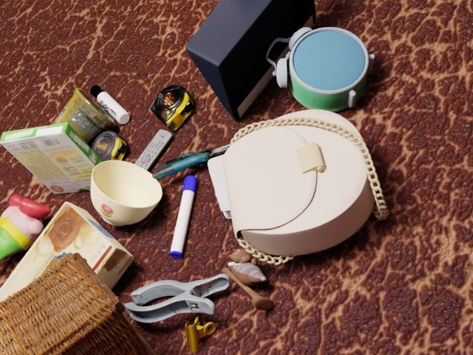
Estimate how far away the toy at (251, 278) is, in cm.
104.9
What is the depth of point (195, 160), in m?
1.20
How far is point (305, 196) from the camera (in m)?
1.00
